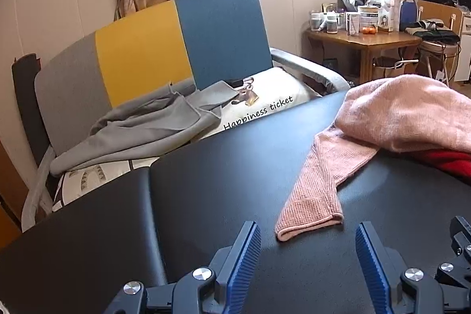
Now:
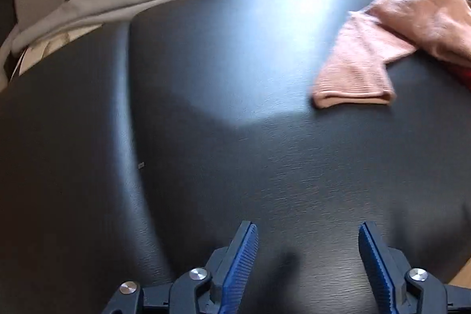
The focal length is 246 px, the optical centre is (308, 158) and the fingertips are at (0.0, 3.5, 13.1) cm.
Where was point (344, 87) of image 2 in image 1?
[300, 221]
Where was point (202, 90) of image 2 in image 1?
[207, 235]
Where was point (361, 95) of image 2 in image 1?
[315, 223]
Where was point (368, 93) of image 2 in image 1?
[321, 219]
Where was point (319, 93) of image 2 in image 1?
[280, 231]
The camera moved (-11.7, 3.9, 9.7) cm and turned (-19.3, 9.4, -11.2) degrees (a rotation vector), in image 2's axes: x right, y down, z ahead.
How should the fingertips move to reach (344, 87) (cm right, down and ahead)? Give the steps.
Match in image 1: (300, 221)
Lens distortion: small
Without the rotation = (300, 221) rotated by (19.3, -9.4, 11.2) degrees = (256, 131)
Disparity in x = 256 - 344 = -88 px
Pixels from centre = 256 - 308 = -52 px
Depth = (focal length × move right - pixels from centre × move ahead) / disparity = (246 × (-11.7) - (-52) × 9.7) / (-88) = (-2878.2 - (-504.4)) / (-88) = -2373.8 / (-88) = 27.0 cm
Right of the camera ≈ 4.1 cm
Down from the camera ≈ -8.0 cm
Offset = (right, down, depth) - fingertips = (4.1, -8.0, 27.0) - (0.0, 3.5, 13.1) = (4.1, -11.5, 13.9) cm
Between the fingers? no
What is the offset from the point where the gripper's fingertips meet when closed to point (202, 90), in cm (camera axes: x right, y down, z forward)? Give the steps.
Match in image 1: (207, 235)
Lens distortion: too large to triangulate
Estimated depth ≈ 23.9 cm
Right of the camera ≈ -11.4 cm
Down from the camera ≈ -7.3 cm
Offset = (right, down, depth) - fingertips = (-11.4, -7.3, 23.9) - (0.0, 3.5, 13.1) = (-11.4, -10.8, 10.8) cm
Between the fingers? no
